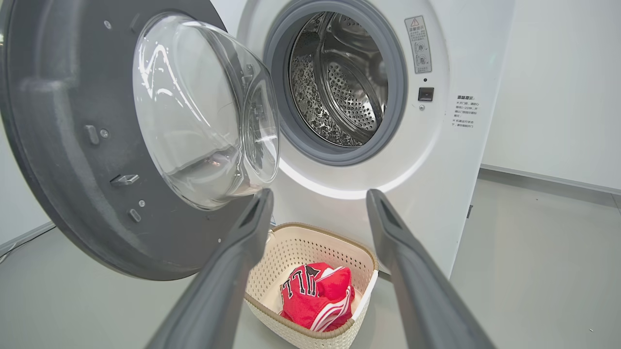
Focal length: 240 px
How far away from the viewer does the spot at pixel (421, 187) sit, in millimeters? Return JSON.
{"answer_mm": 448}
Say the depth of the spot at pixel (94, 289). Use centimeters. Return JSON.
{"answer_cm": 72.6}
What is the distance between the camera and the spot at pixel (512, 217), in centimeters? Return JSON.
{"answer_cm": 79.2}
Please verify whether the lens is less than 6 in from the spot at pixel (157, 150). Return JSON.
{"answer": false}
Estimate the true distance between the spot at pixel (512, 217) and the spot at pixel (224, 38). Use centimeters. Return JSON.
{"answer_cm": 98.8}
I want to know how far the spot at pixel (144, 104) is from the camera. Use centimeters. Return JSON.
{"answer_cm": 24.8}
